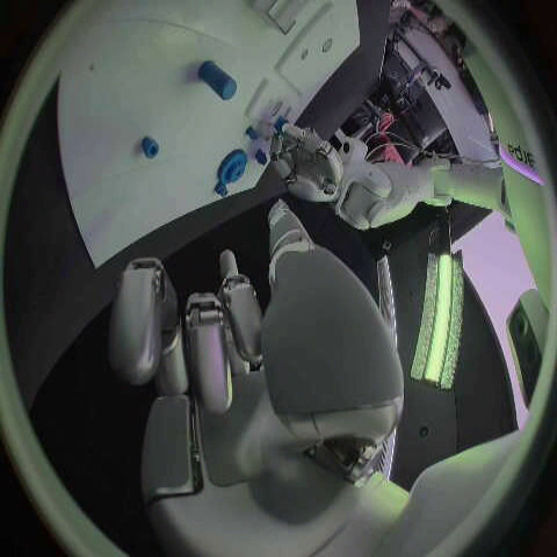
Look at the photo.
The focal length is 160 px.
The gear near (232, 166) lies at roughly 23.5 cm from the camera.
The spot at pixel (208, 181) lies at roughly 23.2 cm from the camera.
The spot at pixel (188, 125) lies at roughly 12.0 cm from the camera.
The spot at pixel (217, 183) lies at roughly 26.0 cm from the camera.
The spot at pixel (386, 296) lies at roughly 183.8 cm from the camera.
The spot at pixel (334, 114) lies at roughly 37.4 cm from the camera.
